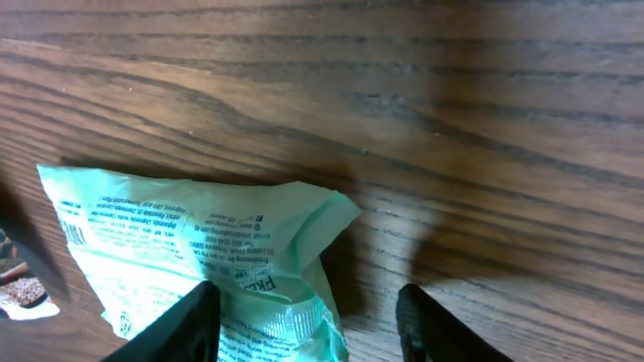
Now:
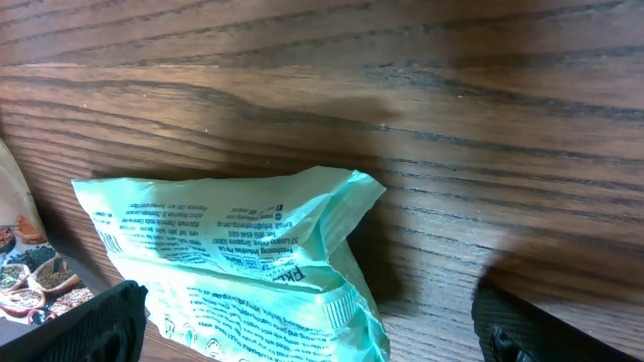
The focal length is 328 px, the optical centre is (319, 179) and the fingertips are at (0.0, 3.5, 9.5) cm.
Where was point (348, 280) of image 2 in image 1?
[317, 293]
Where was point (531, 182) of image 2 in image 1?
[490, 218]
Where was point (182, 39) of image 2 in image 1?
[178, 41]
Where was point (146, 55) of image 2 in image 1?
[138, 51]
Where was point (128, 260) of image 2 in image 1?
[90, 254]
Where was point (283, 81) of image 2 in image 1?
[274, 96]
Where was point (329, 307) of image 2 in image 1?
[296, 318]
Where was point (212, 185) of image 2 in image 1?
[192, 187]
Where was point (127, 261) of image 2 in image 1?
[89, 255]
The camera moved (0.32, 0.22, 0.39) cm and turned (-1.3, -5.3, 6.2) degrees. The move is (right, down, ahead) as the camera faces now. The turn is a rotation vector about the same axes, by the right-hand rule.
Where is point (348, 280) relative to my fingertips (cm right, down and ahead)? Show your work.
Same point in image 1: (317, 293)
Lens distortion: small
Without the rotation = (317, 293) rotated by (1.3, 5.3, -6.2) degrees = (359, 283)
Shift in x = 359 - 348 = 11 px
Pixels from centre = 359 - 319 = 40 px
Depth = (focal length × move right - pixels from centre × move ahead) / shift = (328 × 0.32 - 40 × 0.39) / 11 = (104.96 - 15.6) / 11 = 89.36 / 11 = 8.1 cm
Right of the camera = (x - centre x) × depth / focal length = (348 - 319) × 8.1 / 328 = 0.7 cm
Down from the camera = (y - centre y) × depth / focal length = (280 - 179) × 8.1 / 328 = 2.5 cm
From the fingertips = (right, down, depth) - fingertips = (0.7, 2.5, 8.1) - (0.0, 3.5, 9.5) = (0.7, -1.0, -1.4) cm
Between the fingers? maybe
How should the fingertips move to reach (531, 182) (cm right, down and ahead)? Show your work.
Same point in image 1: (490, 218)
Lens distortion: small
Without the rotation = (490, 218) rotated by (1.3, 5.3, -6.2) degrees = (533, 191)
Shift in y = 191 - 182 = 9 px, too small to triangulate
Estimated depth ≈ 7.7 cm
Right of the camera = (x - centre x) × depth / focal length = (531 - 319) × 7.7 / 328 = 5.0 cm
Down from the camera = (y - centre y) × depth / focal length = (182 - 179) × 7.7 / 328 = 0.1 cm
From the fingertips = (right, down, depth) - fingertips = (5.0, 0.1, 7.7) - (0.0, 3.5, 9.5) = (5.0, -3.4, -1.8) cm
Between the fingers? no
